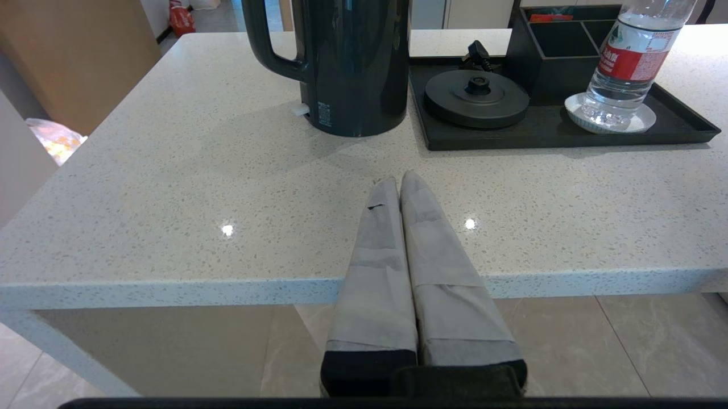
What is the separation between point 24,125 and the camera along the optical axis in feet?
3.271

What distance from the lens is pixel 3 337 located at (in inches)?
43.76

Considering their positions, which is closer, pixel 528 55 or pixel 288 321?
pixel 528 55

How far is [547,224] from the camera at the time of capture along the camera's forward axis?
0.360m

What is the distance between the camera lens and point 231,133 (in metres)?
0.470

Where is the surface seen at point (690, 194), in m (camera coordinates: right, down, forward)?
(0.364, -0.016, 0.404)

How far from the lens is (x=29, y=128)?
3.330ft

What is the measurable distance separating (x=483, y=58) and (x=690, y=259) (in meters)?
0.362

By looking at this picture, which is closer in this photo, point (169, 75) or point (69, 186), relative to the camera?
point (69, 186)

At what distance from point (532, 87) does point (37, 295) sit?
590 millimetres

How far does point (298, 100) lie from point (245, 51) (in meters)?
0.216

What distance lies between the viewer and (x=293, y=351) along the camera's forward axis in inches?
44.54

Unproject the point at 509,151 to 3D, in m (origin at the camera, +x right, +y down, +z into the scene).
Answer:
(0.176, -0.069, 0.442)

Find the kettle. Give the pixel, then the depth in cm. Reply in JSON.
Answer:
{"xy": [353, 69], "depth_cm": 37.3}

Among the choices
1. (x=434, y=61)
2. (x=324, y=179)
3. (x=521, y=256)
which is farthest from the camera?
(x=434, y=61)

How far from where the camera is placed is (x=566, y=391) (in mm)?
1039

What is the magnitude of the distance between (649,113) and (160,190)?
59.9cm

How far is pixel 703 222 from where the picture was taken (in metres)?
0.373
